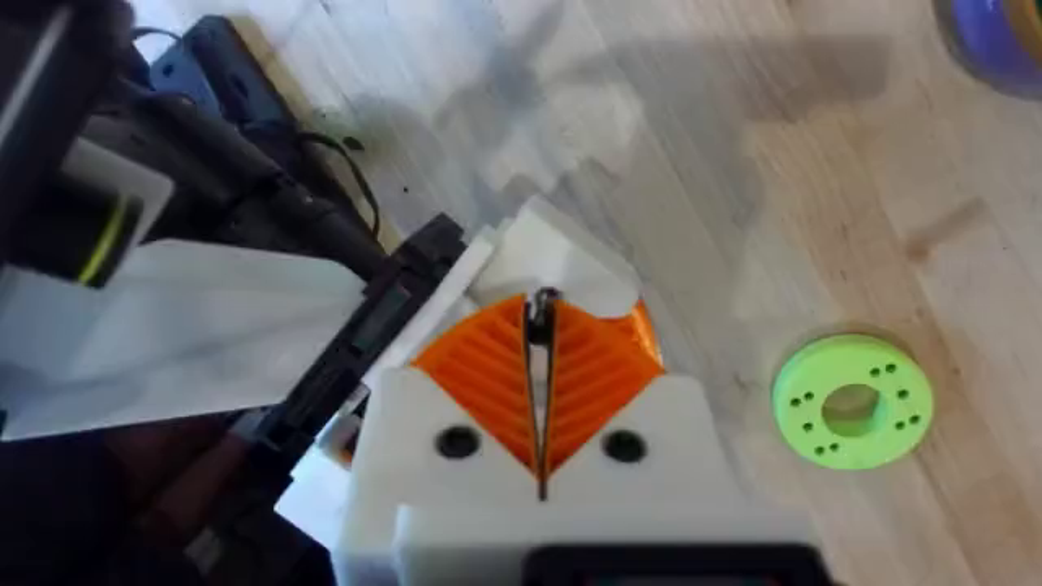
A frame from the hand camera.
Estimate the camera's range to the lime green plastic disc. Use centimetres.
38.2 cm
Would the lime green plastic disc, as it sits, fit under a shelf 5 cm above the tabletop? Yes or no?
yes
